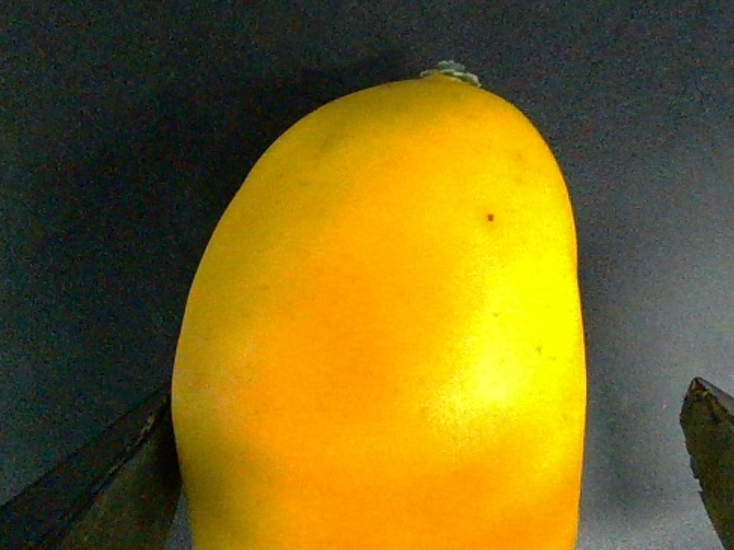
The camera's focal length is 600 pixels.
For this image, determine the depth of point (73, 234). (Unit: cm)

11.9 cm

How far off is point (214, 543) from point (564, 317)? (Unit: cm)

5.5 cm

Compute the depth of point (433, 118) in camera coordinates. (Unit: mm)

76 mm

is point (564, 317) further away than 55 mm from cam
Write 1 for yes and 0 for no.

1

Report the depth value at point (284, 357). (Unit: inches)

2.8 in

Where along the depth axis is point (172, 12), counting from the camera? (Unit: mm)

114 mm

